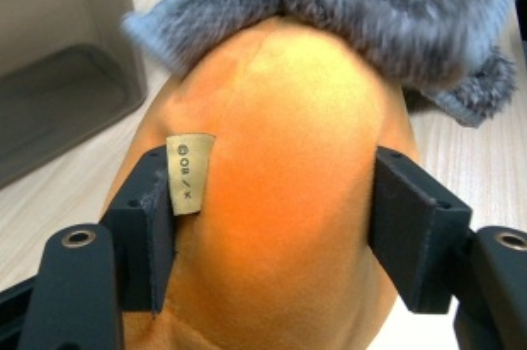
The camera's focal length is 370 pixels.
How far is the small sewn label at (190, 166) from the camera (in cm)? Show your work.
Physical span ~ 1.9 cm
Edge pixels: (190, 135), (190, 213)
Apparent span = 213 - 135 = 78 px
Depth = focal length * physical span / apparent span = 370 * 1.9 / 78 = 9.0 cm
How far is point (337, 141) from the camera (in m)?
0.09
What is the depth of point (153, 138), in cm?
10.3
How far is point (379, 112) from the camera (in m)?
0.09
